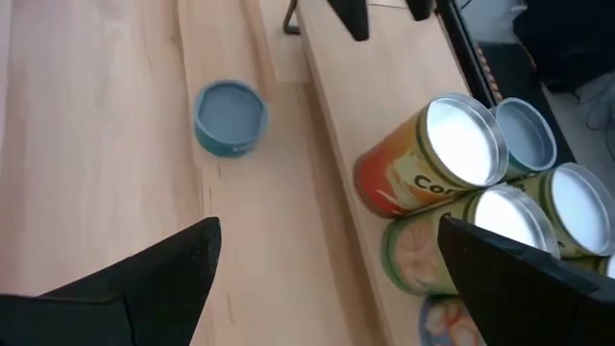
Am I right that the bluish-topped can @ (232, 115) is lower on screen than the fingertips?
No
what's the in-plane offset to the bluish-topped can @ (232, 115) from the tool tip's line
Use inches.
Left by 3.0 inches / up by 0.3 inches
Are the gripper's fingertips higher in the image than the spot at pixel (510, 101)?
No
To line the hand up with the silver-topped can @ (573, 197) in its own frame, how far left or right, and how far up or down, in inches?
Right by 7.3 inches / down by 1.5 inches
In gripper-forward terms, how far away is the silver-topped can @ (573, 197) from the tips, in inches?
Approx. 4.3 inches
